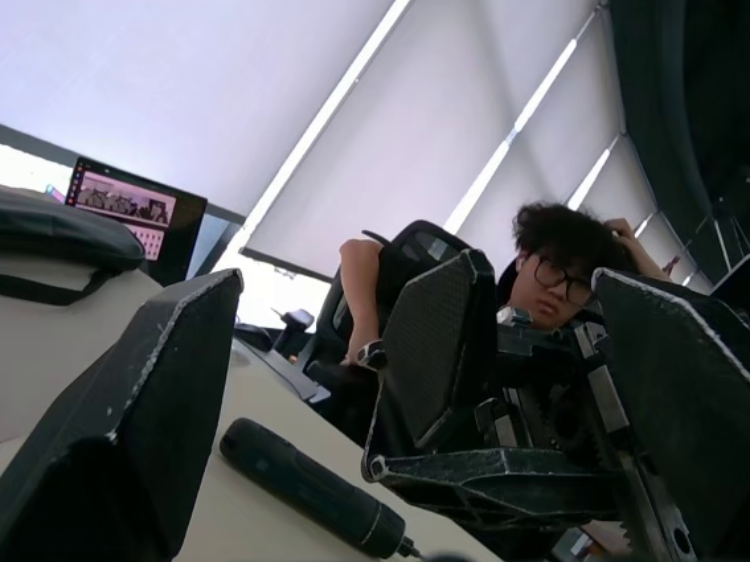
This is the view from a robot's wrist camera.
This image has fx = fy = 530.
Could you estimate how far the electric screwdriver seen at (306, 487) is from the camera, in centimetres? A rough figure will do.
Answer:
45
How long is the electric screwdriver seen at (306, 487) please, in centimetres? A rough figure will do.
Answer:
20
